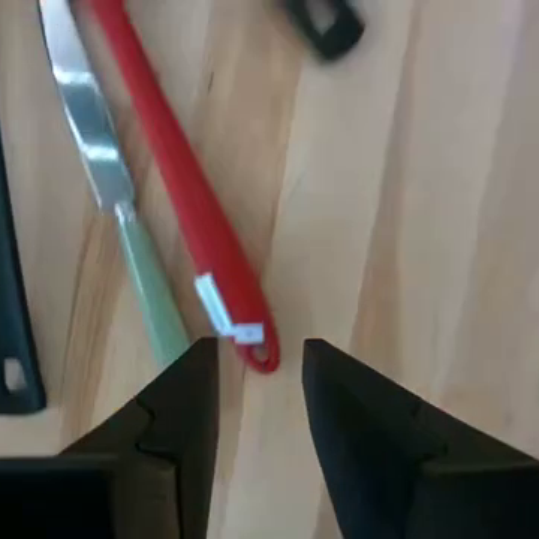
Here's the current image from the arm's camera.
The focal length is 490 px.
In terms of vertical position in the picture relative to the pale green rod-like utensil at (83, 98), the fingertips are further down.
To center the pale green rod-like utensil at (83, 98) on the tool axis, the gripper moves 2.8 inches to the left and 2.2 inches up.
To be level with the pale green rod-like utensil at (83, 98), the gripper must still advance 5.1 inches.
